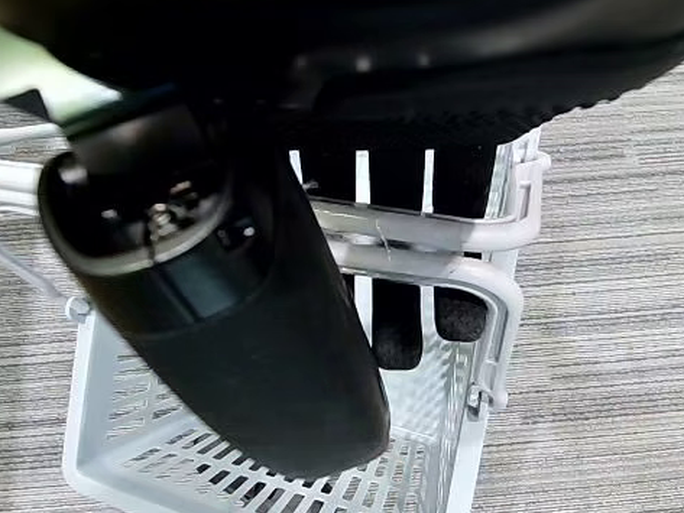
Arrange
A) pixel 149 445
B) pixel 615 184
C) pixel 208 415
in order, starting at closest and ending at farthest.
pixel 208 415, pixel 149 445, pixel 615 184

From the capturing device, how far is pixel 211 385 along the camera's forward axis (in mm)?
66

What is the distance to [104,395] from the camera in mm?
303

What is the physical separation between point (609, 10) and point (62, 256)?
0.224 feet

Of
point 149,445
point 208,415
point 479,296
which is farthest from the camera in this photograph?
point 149,445

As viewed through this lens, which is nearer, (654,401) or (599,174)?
(654,401)

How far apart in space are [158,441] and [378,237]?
0.295m

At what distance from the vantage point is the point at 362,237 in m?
0.116

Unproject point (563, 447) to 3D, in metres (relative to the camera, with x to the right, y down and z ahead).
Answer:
(0.295, 0.254, 0.554)

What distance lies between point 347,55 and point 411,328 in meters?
0.095

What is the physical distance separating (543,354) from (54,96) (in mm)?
648

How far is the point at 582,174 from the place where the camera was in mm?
687

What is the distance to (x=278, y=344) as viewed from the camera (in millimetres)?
64

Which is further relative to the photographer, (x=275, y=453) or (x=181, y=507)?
(x=181, y=507)

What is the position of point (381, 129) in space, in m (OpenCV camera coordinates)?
(0.006, -0.018, 0.064)

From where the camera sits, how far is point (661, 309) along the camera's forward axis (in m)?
0.610

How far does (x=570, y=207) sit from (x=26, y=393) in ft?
2.705

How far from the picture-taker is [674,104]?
723 mm

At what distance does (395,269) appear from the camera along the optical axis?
4.58 inches

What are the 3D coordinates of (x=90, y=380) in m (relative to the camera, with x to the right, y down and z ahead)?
(-0.164, 0.082, 0.291)

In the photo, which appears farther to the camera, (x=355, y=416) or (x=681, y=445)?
(x=681, y=445)

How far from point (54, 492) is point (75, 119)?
2.252 feet

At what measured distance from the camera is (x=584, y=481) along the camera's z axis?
539 mm
